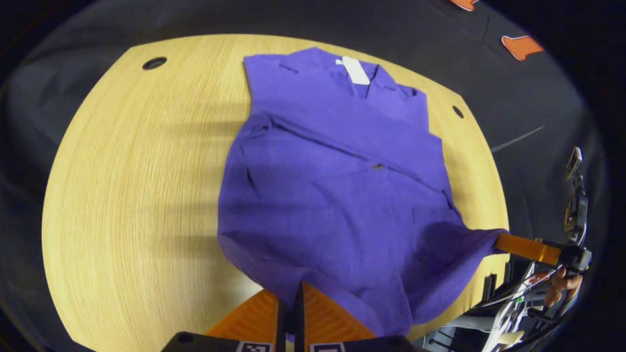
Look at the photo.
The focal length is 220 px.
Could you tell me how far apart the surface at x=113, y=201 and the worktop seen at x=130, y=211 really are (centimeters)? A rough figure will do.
approximately 4 centimeters
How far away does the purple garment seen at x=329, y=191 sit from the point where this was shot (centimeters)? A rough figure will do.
approximately 29 centimeters
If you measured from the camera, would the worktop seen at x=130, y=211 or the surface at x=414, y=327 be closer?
the worktop seen at x=130, y=211
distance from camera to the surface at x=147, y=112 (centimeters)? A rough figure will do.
approximately 26 centimeters
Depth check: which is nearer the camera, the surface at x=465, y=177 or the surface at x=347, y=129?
the surface at x=347, y=129
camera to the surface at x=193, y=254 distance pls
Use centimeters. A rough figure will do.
approximately 20 centimeters
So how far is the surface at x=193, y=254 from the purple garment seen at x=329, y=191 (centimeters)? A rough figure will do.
approximately 20 centimeters
